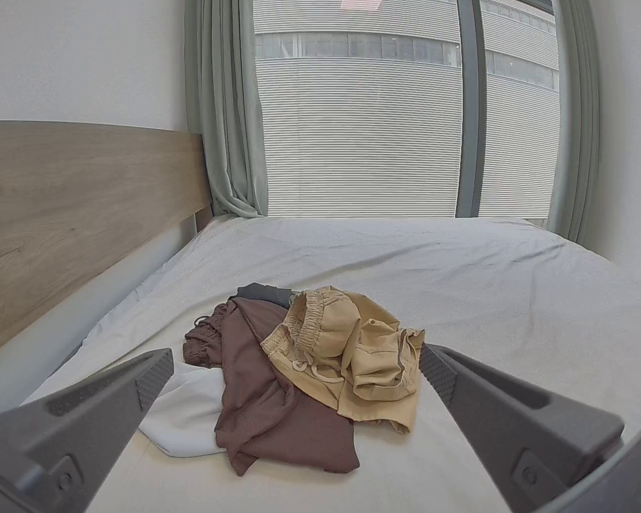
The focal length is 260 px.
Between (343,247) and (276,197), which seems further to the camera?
(276,197)

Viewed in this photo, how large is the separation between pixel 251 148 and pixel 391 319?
111.4 cm

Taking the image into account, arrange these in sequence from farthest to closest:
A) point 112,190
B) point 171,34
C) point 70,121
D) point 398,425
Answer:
point 171,34
point 112,190
point 70,121
point 398,425

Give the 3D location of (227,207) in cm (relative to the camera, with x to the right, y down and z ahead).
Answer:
(-50.0, -25.5, 134.1)

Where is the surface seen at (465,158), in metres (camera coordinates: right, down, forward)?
(0.945, -0.598, 1.521)

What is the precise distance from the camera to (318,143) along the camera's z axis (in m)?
1.435

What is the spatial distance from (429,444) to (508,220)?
5.265ft

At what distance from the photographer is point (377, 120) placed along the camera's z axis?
55.79 inches

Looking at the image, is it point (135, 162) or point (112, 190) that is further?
point (135, 162)

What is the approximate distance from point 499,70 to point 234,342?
200.8 centimetres

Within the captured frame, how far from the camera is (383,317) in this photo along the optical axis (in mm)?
568

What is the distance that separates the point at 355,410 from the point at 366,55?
1.658m

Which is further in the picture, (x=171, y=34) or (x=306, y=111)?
(x=306, y=111)

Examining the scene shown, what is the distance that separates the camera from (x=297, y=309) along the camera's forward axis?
0.557m

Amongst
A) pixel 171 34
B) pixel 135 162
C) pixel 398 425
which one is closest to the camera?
pixel 398 425

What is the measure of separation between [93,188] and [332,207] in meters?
1.272

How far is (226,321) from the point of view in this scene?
1.641 ft

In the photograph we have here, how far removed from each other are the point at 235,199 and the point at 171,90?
25.17 inches

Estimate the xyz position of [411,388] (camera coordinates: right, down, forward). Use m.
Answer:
(0.153, 0.222, 0.417)

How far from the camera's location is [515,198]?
1.565m

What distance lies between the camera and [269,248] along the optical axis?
1.016m

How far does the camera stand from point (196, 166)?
118.1cm

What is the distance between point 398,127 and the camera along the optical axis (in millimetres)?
1445
